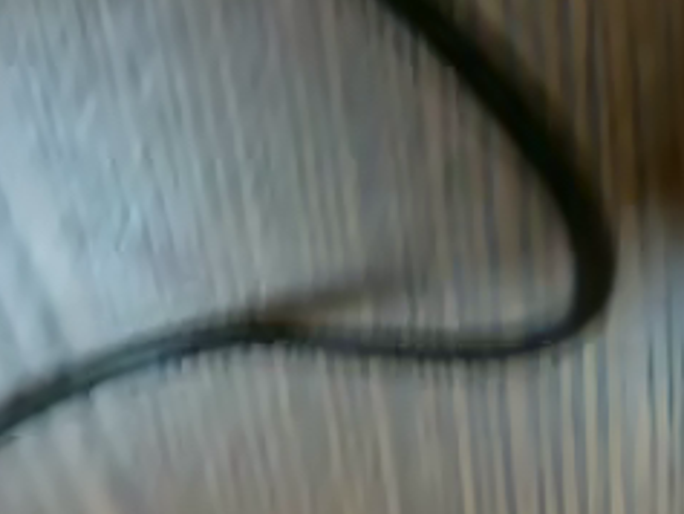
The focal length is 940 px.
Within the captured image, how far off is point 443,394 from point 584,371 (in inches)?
0.95

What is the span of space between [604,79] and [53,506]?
0.132 m

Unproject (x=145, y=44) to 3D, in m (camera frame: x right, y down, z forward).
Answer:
(-0.029, -0.032, 0.150)

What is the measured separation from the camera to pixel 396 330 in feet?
0.508

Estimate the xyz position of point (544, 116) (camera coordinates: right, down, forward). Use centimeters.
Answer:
(3.0, -2.0, 13.6)

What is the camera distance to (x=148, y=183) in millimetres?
158

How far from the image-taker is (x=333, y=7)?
13.9 cm

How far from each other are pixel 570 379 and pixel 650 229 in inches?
1.13

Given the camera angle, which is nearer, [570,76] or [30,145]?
[570,76]

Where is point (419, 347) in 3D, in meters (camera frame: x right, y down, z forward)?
(0.013, 0.015, 0.155)

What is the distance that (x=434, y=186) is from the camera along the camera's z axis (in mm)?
145

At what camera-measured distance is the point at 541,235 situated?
0.142m

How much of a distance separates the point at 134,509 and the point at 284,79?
3.54 inches

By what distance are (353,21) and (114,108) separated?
0.137ft

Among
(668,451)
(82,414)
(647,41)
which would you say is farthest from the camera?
(82,414)

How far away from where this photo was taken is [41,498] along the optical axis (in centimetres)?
18.9

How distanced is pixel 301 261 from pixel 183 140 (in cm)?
2.6

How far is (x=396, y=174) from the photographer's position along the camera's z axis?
0.146m

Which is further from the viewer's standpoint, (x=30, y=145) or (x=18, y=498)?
(x=18, y=498)

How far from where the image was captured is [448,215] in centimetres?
14.6

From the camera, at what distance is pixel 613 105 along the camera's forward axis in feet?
0.434

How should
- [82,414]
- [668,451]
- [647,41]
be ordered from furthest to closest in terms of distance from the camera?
[82,414] > [668,451] > [647,41]
